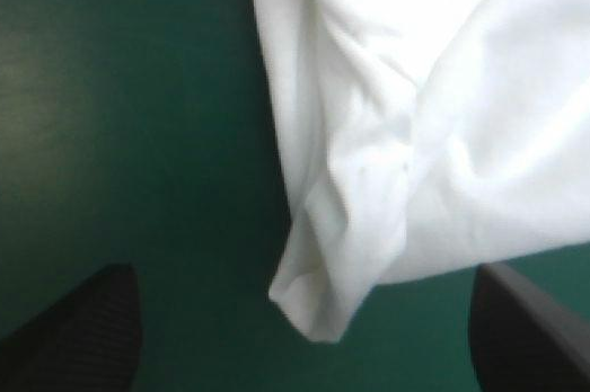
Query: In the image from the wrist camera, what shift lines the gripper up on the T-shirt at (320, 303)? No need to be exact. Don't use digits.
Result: Right by zero centimetres and down by one centimetre.
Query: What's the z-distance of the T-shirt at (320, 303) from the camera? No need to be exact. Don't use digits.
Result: Fourteen centimetres.
